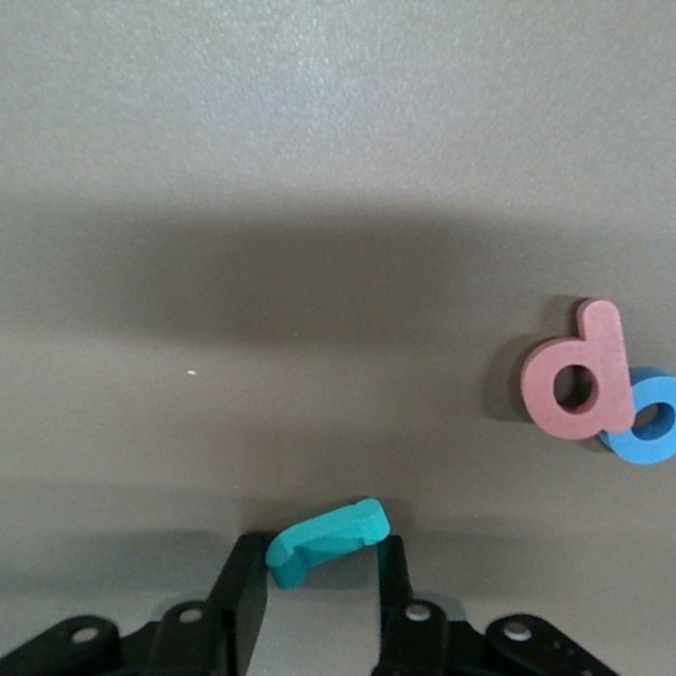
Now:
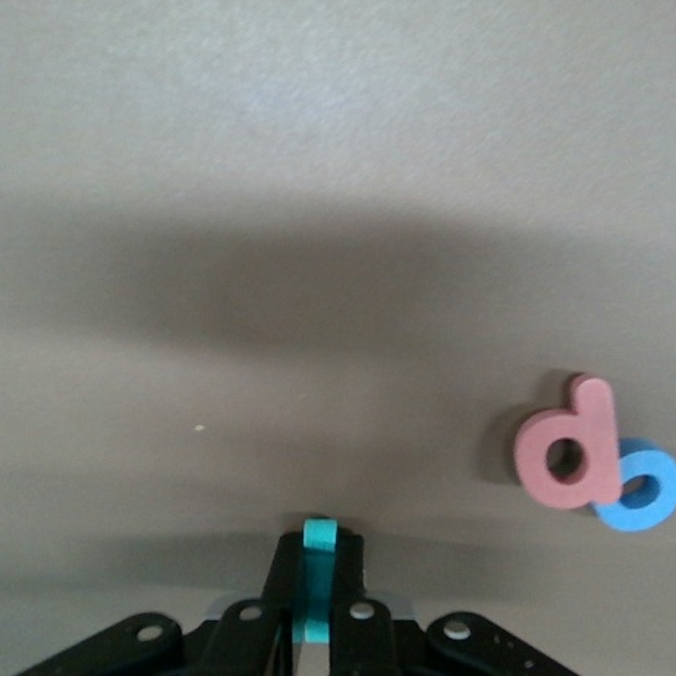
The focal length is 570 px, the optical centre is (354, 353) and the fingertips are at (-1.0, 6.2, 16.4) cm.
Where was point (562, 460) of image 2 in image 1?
[571, 392]
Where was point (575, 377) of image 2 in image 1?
[581, 302]
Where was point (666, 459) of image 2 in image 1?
out of view
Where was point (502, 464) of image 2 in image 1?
[509, 400]
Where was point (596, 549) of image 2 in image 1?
[611, 496]
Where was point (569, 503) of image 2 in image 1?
[580, 434]
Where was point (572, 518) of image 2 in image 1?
[584, 455]
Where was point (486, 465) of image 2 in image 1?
[492, 403]
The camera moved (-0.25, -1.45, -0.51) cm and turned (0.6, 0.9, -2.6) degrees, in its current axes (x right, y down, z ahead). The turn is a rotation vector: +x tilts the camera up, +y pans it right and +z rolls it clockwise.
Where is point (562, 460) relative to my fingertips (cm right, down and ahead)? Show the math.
Same point in image 1: (571, 392)
Lens distortion: small
Corrected for the turn = (571, 392) rotated by (-0.6, -0.9, 2.6) degrees = (559, 407)
Shift in y = 407 - 460 = -53 px
Pixels from centre = 407 - 353 = 54 px
Depth = (focal length · move down - pixels from centre · move ahead) / shift = (570 · (-1.45) - 54 · (-0.51)) / (-53) = (-826.5 - (-27.54)) / (-53) = -798.96 / (-53) = 15.1 cm
Right of the camera = (x - centre x) · depth / focal length = (562 - 354) · 15.1 / 570 = 5.5 cm
Down from the camera = (y - centre y) · depth / focal length = (460 - 353) · 15.1 / 570 = 2.8 cm
From the fingertips = (right, down, depth) - fingertips = (5.5, 2.8, 15.1) - (-1.0, 6.2, 16.4) = (6.5, -3.4, -1.3) cm
Between the fingers? no
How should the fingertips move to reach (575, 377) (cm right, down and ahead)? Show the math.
Same point in image 1: (581, 302)
Lens distortion: small
Corrected for the turn = (581, 302) rotated by (-0.6, -0.9, 2.6) degrees = (572, 318)
Shift in y = 318 - 377 = -59 px
Pixels from centre = 318 - 353 = -35 px
Depth = (focal length · move down - pixels from centre · move ahead) / shift = (570 · (-1.45) - (-35) · (-0.51)) / (-59) = (-826.5 - 17.85) / (-59) = -844.35 / (-59) = 14.3 cm
Right of the camera = (x - centre x) · depth / focal length = (575 - 354) · 14.3 / 570 = 5.5 cm
Down from the camera = (y - centre y) · depth / focal length = (377 - 353) · 14.3 / 570 = 0.6 cm
From the fingertips = (right, down, depth) - fingertips = (5.5, 0.6, 14.3) - (-1.0, 6.2, 16.4) = (6.5, -5.6, -2.1) cm
Between the fingers? no
